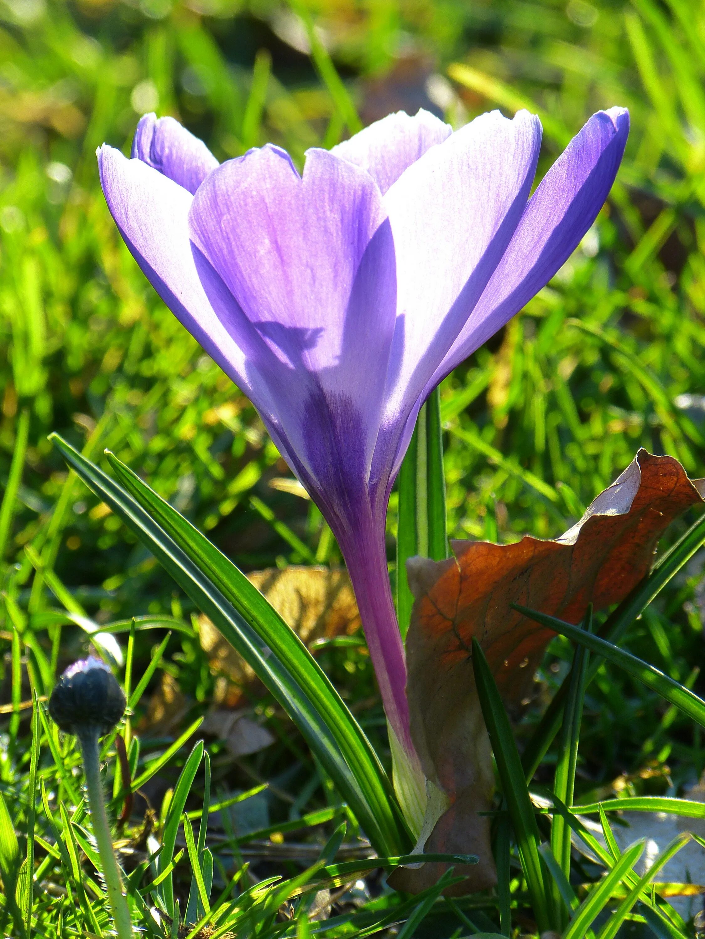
the green grass blade at <258, 647> tip-to-tip length:
0.07 m
the crocus petal at <305, 298> length estimate:
0.04 m
the flower stem at <386, 659> span:
0.04 m
the veined purple petal at <451, 246> observed depth:
0.16 m
the crocus petal at <305, 298> real width:
0.02 m
viewer distance to the green grass blade at <258, 647>:
0.18 m
length (the veined purple petal at <451, 246>):
0.04 m
